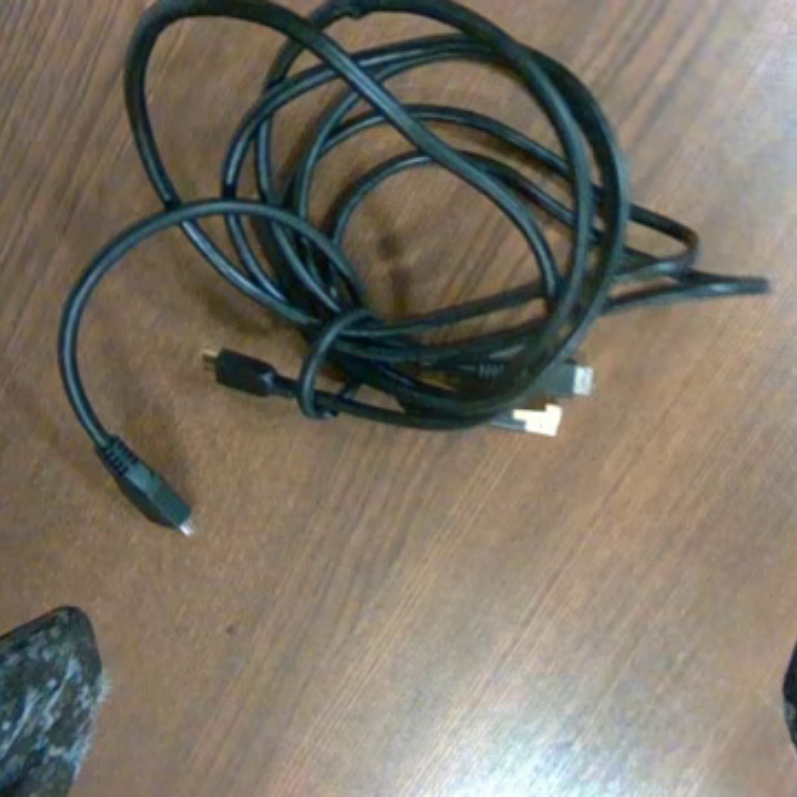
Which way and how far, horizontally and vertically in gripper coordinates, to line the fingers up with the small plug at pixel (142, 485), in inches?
Left 4.5 inches; down 2.8 inches.
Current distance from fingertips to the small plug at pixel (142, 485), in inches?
Roughly 8.0 inches.
